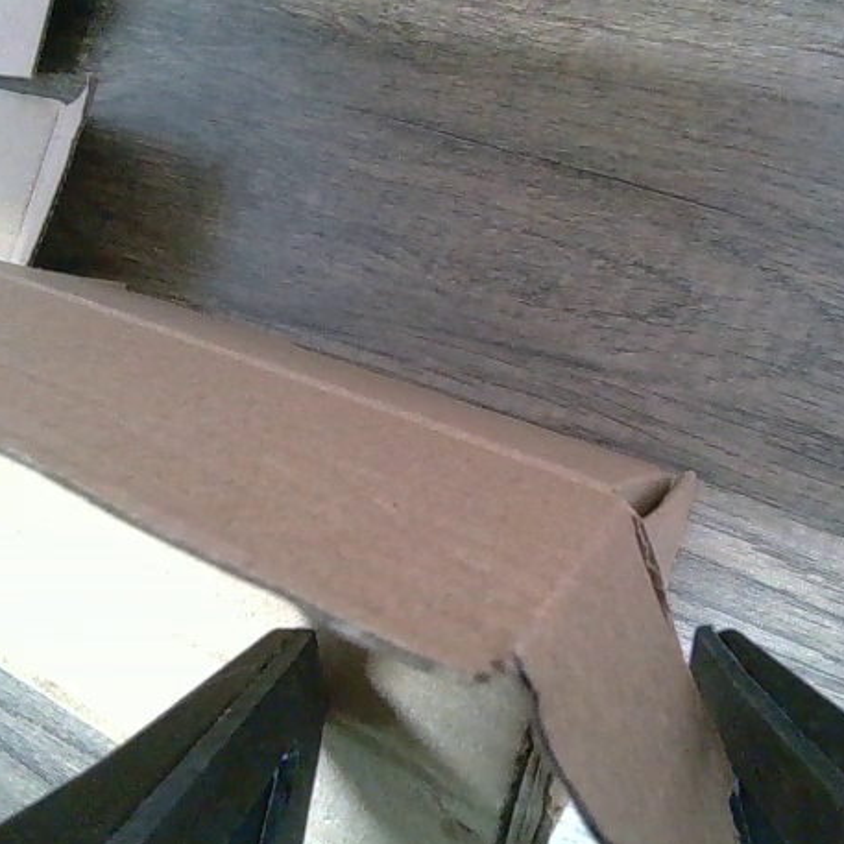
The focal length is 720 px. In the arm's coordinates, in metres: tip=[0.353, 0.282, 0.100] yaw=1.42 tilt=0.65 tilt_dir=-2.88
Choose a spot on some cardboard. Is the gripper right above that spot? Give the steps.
Cardboard: at (470, 542)
Spot straight below the gripper: (505, 671)
Error right in the picture ~ 0.000 m
Error up in the picture ~ 0.018 m
Picture right, in the arm's axes = (cos(yaw), sin(yaw)) = (cos(1.42), sin(1.42)) = (0.150, 0.989)
Picture up, in the arm's axes = (-sin(yaw), cos(yaw)) = (-0.989, 0.150)
Move = error right * picture right + error up * picture up = 0.000 * (0.150, 0.989) + 0.018 * (-0.989, 0.150) = (-0.018, 0.003) m
Target = tip + move = (0.353, 0.282) + (-0.018, 0.003) = (0.335, 0.285) m
Distance to move = sqrt((-0.018)**2 + 0.003**2) = 0.018 m
Lined up (within 0.02 m)? 0.018 < 0.02, so yes
